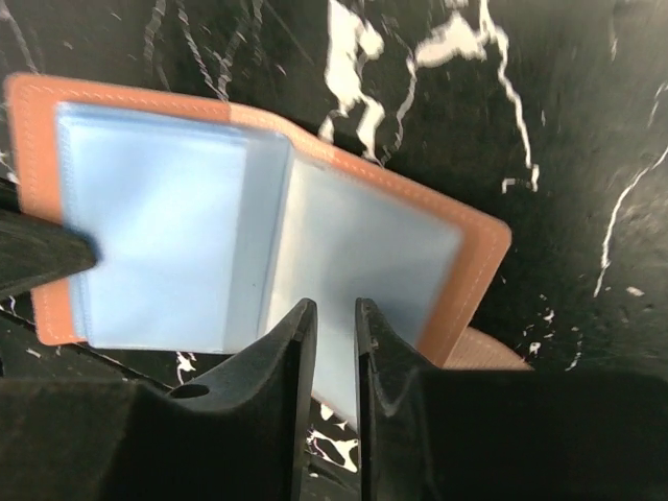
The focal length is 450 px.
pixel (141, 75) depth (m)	0.168
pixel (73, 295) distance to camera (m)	0.167
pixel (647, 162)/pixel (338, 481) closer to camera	pixel (647, 162)
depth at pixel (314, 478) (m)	0.233
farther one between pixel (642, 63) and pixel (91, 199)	pixel (91, 199)
